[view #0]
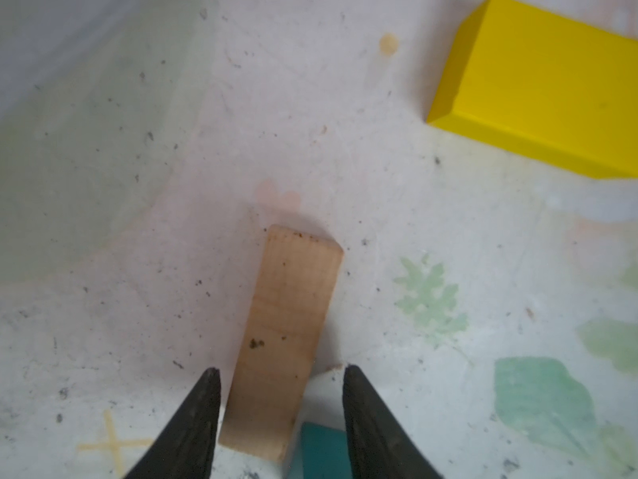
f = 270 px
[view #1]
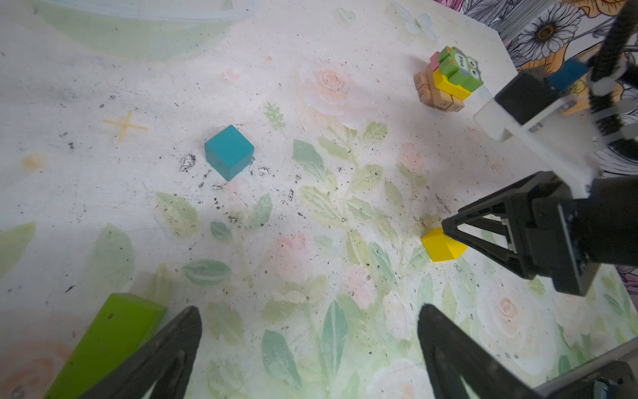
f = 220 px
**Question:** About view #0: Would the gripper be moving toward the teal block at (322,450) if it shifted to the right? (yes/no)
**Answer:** Yes.

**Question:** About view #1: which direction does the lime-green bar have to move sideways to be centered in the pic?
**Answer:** right

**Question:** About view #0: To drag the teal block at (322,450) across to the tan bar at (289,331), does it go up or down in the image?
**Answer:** up

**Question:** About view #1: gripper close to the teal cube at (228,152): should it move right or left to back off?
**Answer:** right

